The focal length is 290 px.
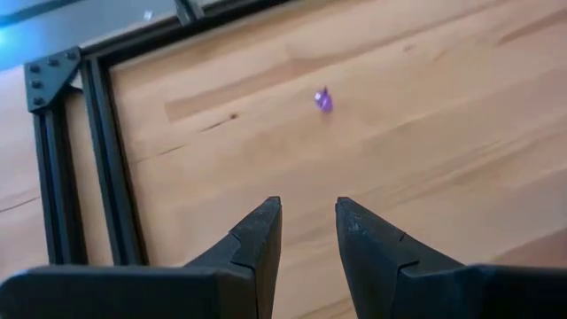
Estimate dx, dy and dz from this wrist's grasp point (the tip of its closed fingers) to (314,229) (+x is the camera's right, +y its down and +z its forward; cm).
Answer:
(1.5, 4.1, 14.6)

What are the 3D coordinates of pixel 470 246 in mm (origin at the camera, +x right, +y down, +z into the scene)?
(158, 72, 242)

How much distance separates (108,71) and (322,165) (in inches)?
10.08

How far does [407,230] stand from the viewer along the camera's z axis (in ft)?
0.818

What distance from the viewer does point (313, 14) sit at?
320 mm

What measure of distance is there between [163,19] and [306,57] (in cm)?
16.1

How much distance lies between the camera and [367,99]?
11.30 inches

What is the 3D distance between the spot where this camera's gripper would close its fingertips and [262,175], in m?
0.166

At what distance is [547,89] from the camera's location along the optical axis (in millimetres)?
276

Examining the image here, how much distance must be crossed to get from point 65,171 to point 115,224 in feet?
0.252

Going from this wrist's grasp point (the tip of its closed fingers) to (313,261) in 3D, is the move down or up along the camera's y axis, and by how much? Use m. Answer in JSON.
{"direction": "down", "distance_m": 0.067}

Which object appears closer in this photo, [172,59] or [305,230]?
[305,230]

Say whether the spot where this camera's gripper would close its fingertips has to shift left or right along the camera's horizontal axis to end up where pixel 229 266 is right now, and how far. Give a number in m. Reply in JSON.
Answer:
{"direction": "left", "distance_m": 0.022}

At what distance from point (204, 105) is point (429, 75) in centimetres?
23.3

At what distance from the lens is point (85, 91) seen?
29.1 cm

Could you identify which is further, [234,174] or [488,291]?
[234,174]

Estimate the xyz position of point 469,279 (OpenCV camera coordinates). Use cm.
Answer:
(2.7, 1.7, 4.1)

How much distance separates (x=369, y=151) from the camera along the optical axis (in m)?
0.272

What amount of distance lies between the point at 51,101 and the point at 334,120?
284 mm

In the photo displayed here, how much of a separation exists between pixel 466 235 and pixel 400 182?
6.9cm

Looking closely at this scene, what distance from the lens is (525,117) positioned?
27.0 cm

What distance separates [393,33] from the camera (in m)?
0.306

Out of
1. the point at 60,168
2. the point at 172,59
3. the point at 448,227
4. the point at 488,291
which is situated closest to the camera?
the point at 488,291

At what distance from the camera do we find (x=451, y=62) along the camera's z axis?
29.2 cm

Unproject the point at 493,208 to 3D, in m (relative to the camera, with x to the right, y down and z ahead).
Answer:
(0.182, 0.041, 0.249)

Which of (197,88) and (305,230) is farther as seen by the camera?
(197,88)

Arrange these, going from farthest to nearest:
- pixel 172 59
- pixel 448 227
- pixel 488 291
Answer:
1. pixel 172 59
2. pixel 448 227
3. pixel 488 291
